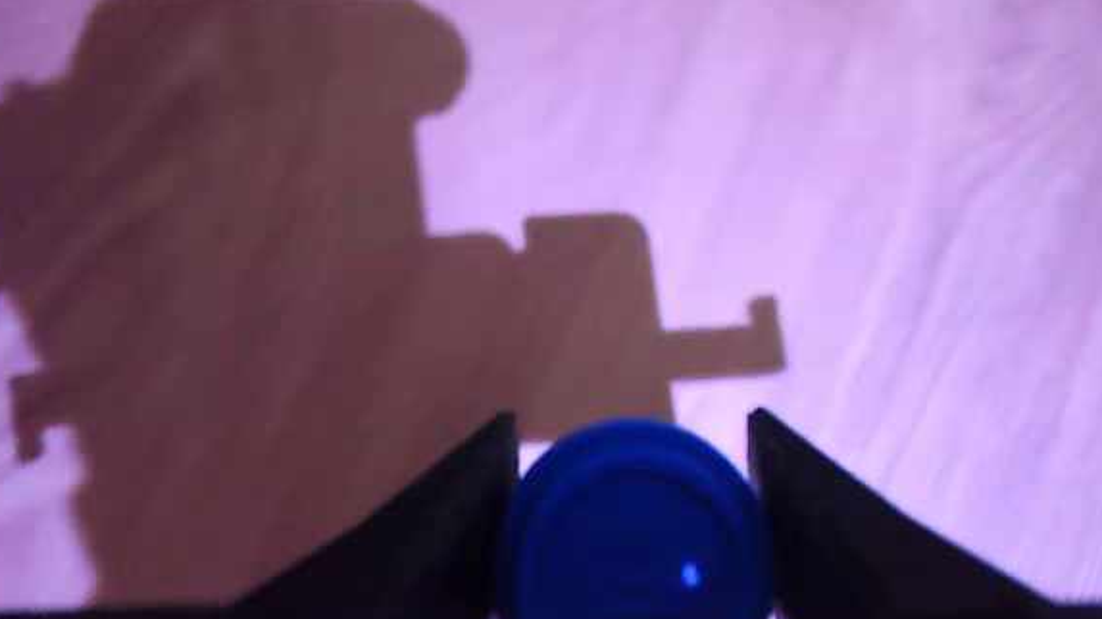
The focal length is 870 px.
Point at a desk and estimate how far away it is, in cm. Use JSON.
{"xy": [897, 68], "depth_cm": 23.6}
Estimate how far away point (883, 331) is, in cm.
22.7
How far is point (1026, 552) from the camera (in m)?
0.224
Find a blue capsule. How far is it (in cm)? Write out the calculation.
Position in the image: (637, 554)
Edge pixels: (497, 559), (770, 559)
Span in the image = 770 - 497 = 273 px
Physical span ≈ 3.2 cm
Depth = focal length · physical span / span in the image = 870 · 3.2 / 273 = 10.2 cm
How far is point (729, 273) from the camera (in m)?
0.224
